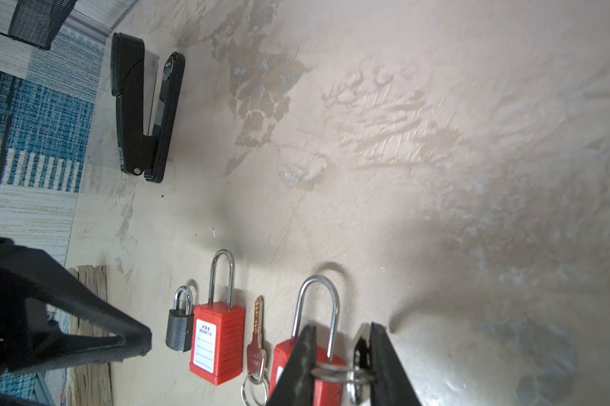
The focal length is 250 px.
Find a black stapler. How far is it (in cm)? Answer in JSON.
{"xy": [143, 145], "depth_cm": 29.6}
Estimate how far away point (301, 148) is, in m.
0.183
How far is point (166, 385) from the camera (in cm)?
24.5
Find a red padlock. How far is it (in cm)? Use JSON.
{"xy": [219, 320], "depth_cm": 17.9}
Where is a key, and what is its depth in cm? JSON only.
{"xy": [254, 350], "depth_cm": 18.0}
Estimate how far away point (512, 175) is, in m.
0.110
